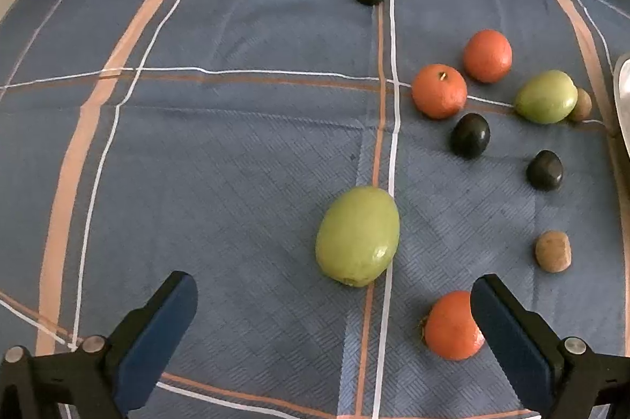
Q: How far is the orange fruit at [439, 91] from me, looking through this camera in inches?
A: around 7.4 in
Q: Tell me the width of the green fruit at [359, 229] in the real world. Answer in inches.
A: around 1.5 in
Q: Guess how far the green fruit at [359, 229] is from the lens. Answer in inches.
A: around 5.9 in
